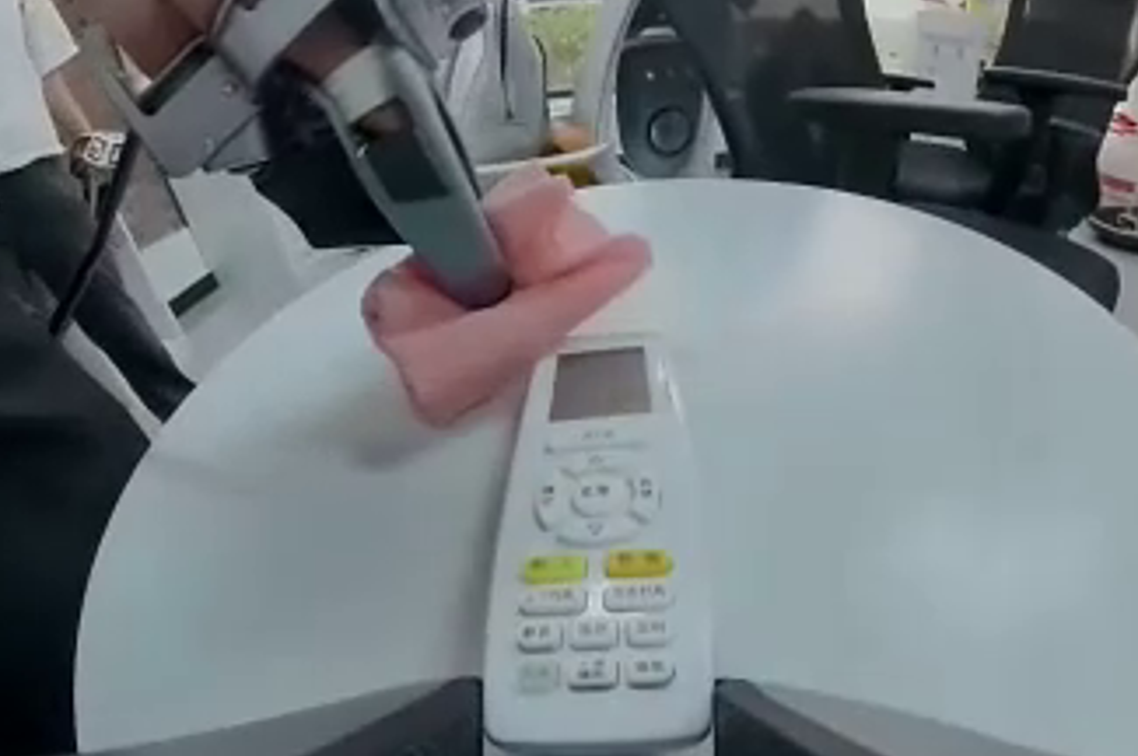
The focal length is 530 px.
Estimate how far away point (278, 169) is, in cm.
17.8
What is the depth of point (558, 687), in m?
0.105
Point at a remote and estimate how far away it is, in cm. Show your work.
Position in the image: (600, 561)
Edge pixels: (498, 542), (698, 542)
Span in pixels = 698 - 498 = 200 px
Actual span ≈ 4.9 cm
Depth = focal length × actual span / span in pixels = 530 × 4.9 / 200 = 13.0 cm
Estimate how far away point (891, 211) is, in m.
0.317
